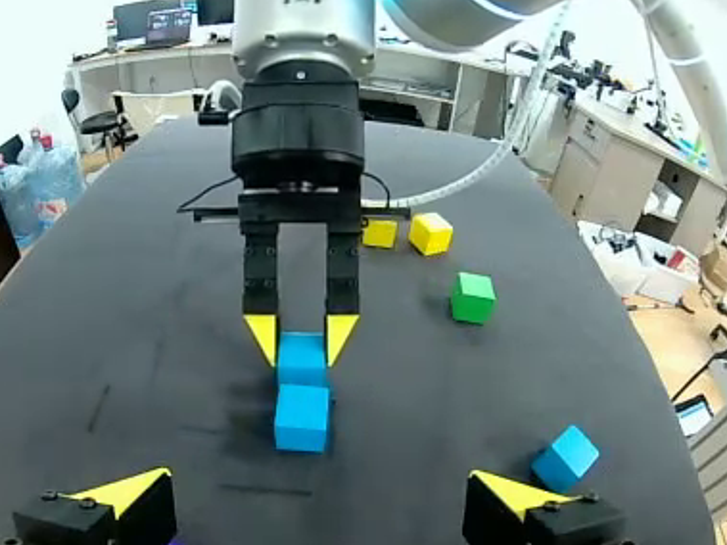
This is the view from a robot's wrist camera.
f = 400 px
[request] Zoomed in at the bottom of this image and scrolling up, which of the blue cube located at (302, 417) or the green cube located at (476, 292) comes into view first?
[reply] The blue cube.
[request] Which way, right or left, would the green cube located at (476, 292) travel in the picture if someone kicked it straight away from the blue cube located at (302, 417)?
[reply] Right.
[request] Always grabbing the rightmost remaining item in view, which of the yellow cube located at (428, 229) or the blue cube located at (302, 417) gets picked second?
[reply] The blue cube.
[request] From the viewpoint of someone looking out from the camera, is the green cube located at (476, 292) on their left or right?
[reply] Right.
[request] Measuring in pixels up from the bottom edge of the photo, is the yellow cube located at (428, 229) at a greater height than the blue cube located at (302, 417)?
[reply] Yes.
